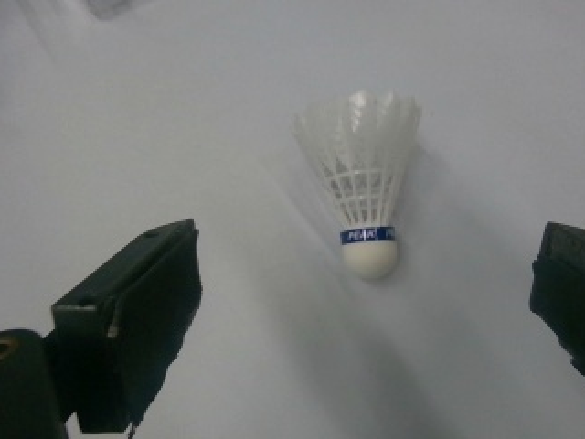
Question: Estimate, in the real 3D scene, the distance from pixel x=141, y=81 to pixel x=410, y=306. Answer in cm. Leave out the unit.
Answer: 21.3

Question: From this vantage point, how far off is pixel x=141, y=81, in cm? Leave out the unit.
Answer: 26.1

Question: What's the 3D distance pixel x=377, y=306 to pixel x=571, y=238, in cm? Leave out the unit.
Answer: 12.2

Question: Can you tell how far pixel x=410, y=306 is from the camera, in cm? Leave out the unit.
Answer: 18.5

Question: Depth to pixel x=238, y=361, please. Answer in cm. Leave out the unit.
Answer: 18.4

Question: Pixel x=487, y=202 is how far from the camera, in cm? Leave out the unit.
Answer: 20.2

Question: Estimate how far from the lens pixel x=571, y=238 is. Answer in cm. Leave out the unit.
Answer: 7.2

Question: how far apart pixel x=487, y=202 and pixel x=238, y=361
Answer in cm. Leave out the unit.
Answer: 14.8

